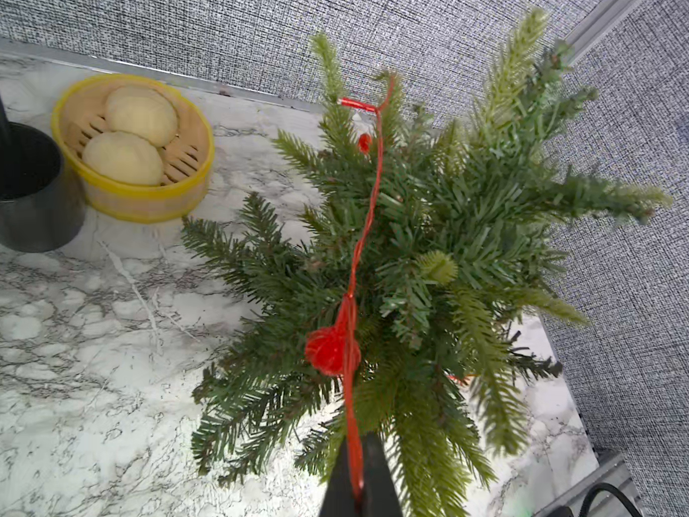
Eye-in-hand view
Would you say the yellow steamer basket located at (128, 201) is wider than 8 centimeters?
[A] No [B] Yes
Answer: [B] Yes
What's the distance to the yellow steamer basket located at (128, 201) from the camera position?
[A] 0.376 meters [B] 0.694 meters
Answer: [A] 0.376 meters
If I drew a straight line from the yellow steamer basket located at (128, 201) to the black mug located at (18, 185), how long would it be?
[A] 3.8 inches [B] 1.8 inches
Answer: [A] 3.8 inches
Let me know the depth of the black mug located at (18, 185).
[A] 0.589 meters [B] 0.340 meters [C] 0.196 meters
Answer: [B] 0.340 meters
